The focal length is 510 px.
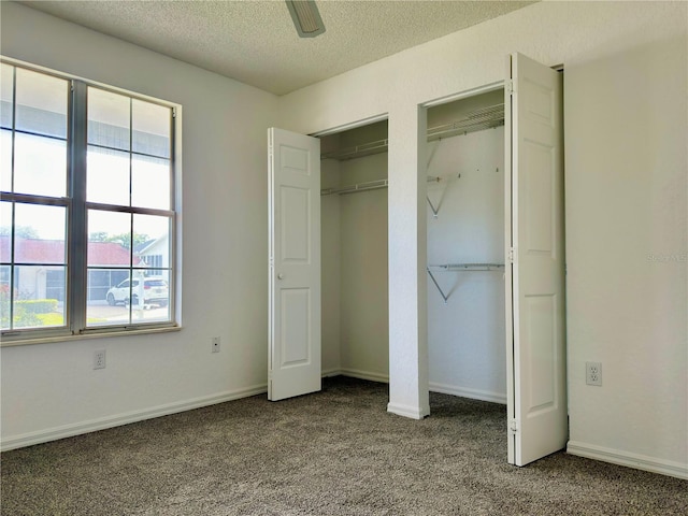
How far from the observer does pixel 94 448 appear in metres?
2.94

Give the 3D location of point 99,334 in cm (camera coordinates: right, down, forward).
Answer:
(-158, 50, 332)

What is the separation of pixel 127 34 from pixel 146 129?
0.63 metres

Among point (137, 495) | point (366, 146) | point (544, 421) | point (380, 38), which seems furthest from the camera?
point (366, 146)

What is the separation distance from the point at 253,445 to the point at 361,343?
2157 mm

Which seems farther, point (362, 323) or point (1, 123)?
point (362, 323)

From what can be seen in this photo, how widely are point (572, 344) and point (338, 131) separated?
8.08 ft

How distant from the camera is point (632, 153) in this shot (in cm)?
266

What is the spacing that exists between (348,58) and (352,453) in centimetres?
275

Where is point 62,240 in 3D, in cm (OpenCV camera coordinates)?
(-177, -11, 323)

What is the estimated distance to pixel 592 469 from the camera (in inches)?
101

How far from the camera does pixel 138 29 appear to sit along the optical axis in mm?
3365

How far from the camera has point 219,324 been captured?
4070 mm

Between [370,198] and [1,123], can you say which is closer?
[1,123]

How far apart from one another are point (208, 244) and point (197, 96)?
1.15 meters

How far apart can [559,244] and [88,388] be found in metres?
3.02

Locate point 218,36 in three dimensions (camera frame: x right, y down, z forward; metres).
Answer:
(-0.84, -1.50, 3.46)

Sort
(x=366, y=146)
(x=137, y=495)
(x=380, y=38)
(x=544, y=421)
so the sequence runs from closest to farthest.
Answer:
(x=137, y=495) → (x=544, y=421) → (x=380, y=38) → (x=366, y=146)

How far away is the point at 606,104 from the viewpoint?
108 inches

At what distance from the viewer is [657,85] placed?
2.60m

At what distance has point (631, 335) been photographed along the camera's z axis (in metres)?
2.63

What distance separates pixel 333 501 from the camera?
2223mm
